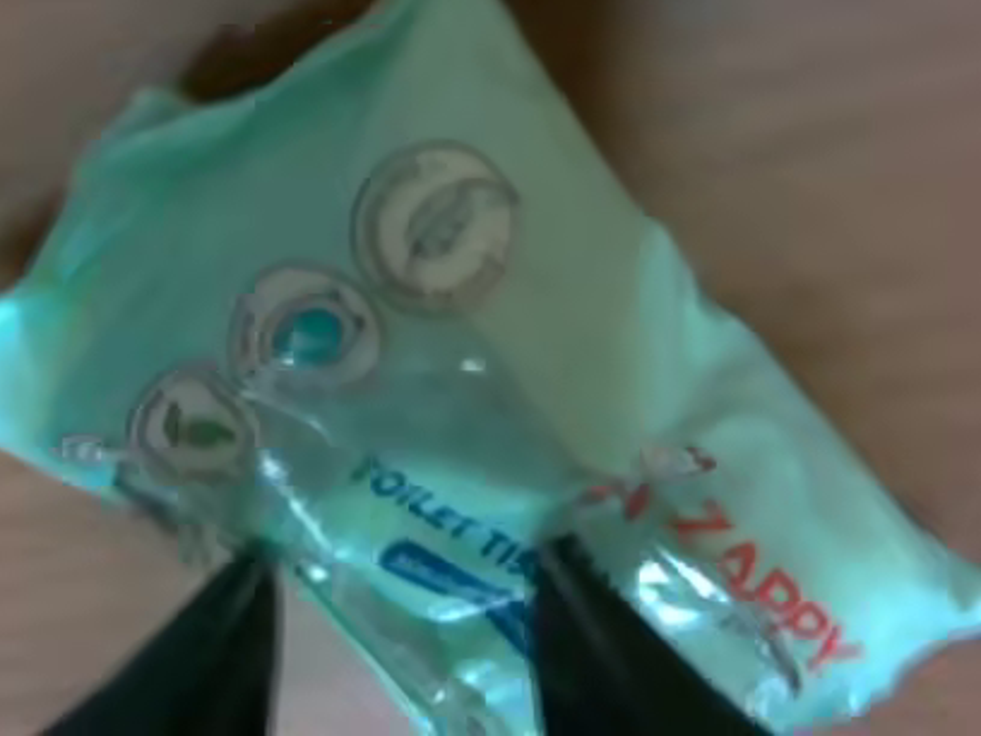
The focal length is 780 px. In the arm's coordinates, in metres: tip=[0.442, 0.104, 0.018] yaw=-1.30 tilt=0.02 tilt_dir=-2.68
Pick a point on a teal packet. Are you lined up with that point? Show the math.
Teal packet: pixel (352, 340)
Spot straight below the gripper: (399, 582)
Error right in the picture ≈ -0.005 m
Error up in the picture ≈ 0.029 m
Picture right, in the arm's axes = (cos(yaw), sin(yaw)) = (cos(-1.30), sin(-1.30)) = (0.267, -0.964)
Picture up, in the arm's axes = (-sin(yaw), cos(yaw)) = (0.964, 0.267)
Move = error right · picture right + error up · picture up = -0.005 · (0.267, -0.964) + 0.029 · (0.964, 0.267) = (0.027, 0.013) m
Target = tip + move = (0.442, 0.104) + (0.027, 0.013) = (0.469, 0.117) m
Distance to move = √(0.027² + 0.013²) = 0.030 m
Lined up (within 0.02 m)? 0.030 ≥ 0.02, so no
